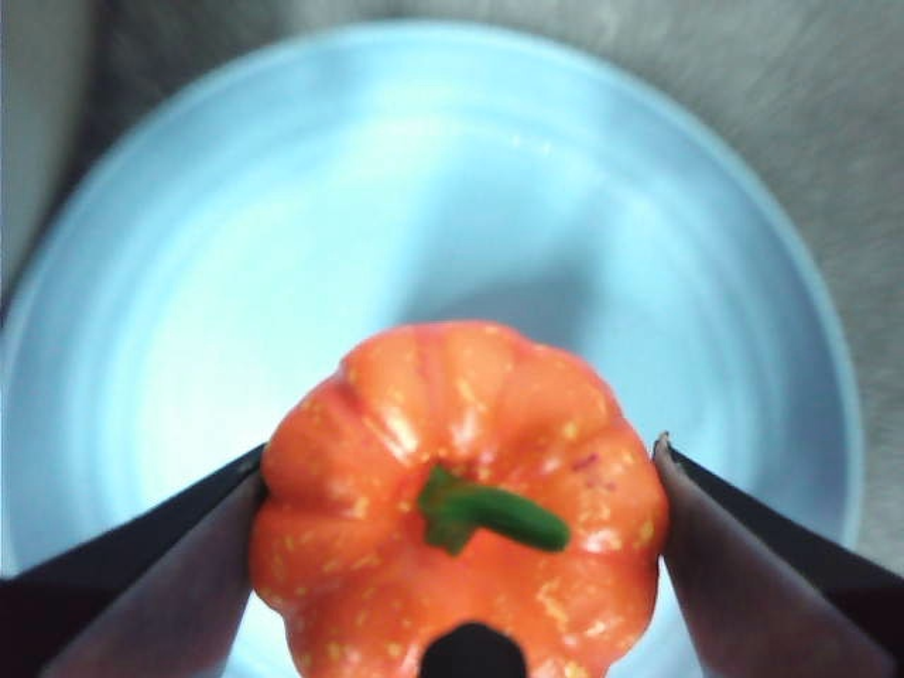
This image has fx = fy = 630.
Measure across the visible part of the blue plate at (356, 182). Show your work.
Actual size ≈ 18.9 cm
Edges: (12, 304), (817, 276)
Size in pixels = sqrt((817 - 12)^2 + (304 - 276)^2) = 805 px
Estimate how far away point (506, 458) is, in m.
0.114
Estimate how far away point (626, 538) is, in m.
0.109
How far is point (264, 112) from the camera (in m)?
0.154
